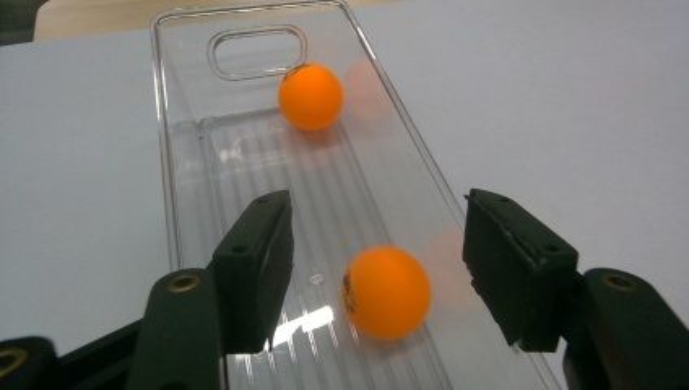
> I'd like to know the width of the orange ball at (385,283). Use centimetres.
Probably around 3.9 centimetres.
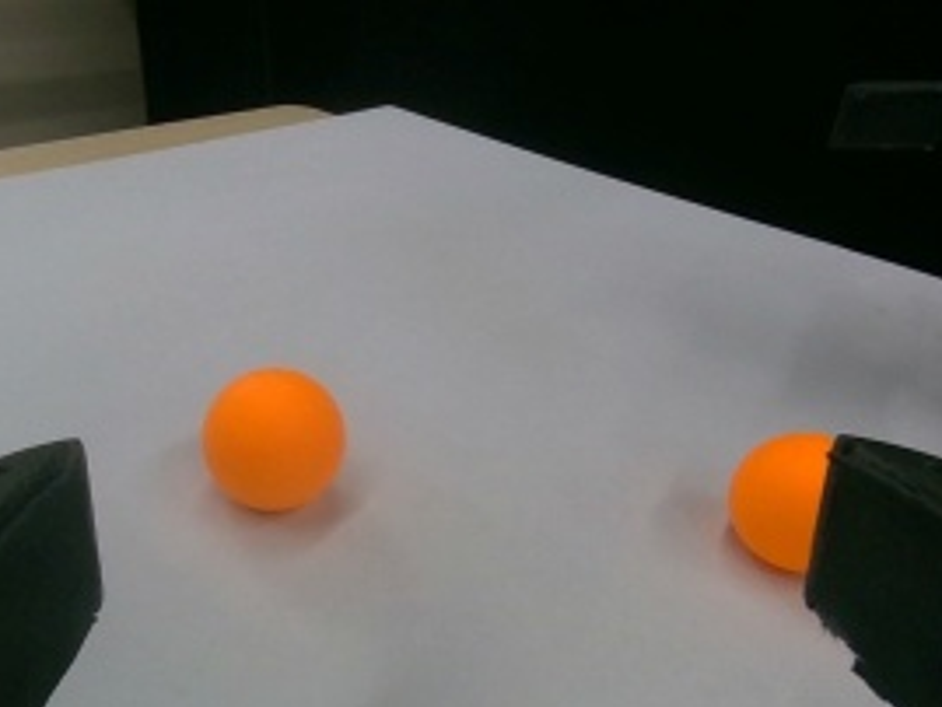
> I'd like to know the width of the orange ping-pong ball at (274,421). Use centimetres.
Probably around 3.8 centimetres.
